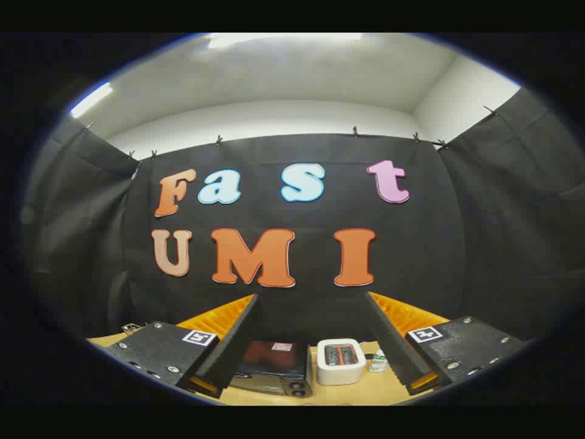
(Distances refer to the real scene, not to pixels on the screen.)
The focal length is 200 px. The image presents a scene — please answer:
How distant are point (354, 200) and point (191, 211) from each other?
2.331 ft

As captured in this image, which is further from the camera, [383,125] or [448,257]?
[383,125]

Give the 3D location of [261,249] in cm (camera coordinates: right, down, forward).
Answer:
(-11.9, 13.1, 75.0)

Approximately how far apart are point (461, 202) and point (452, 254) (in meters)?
0.316

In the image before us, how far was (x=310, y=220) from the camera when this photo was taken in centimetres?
75.9

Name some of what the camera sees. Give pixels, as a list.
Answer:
- small bottle (378, 361)
- white toaster (340, 361)
- table (343, 393)
- toaster oven (273, 366)

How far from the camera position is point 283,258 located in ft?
2.407

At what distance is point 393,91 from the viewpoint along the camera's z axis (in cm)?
146.0

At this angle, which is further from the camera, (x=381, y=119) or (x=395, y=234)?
(x=381, y=119)

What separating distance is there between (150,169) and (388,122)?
2040 mm

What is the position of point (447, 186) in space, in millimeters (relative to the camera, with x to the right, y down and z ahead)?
(762, -203, 762)

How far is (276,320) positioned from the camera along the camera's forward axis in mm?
685

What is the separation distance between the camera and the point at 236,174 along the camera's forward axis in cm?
84.4

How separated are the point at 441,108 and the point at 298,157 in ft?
5.647

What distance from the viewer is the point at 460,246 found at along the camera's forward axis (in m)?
0.679

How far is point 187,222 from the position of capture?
82.1 centimetres

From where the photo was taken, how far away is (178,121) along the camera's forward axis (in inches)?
62.08
